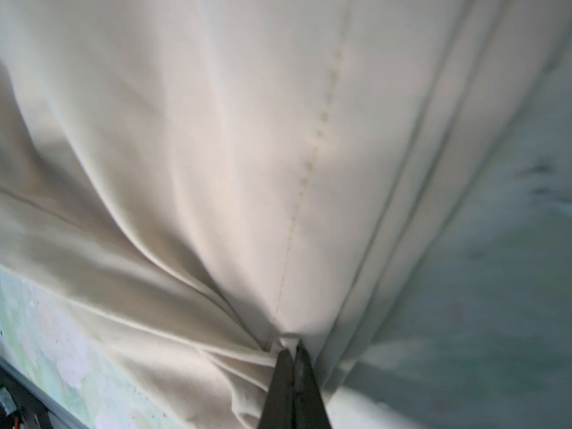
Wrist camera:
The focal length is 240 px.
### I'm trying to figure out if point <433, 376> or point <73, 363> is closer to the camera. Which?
Point <433, 376>

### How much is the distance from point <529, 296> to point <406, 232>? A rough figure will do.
Approximately 3 centimetres

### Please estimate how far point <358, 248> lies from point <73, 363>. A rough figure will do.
Approximately 29 centimetres

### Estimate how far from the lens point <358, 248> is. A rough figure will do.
Approximately 8 centimetres

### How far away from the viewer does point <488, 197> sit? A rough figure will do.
Approximately 6 centimetres

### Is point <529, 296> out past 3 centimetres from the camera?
Yes

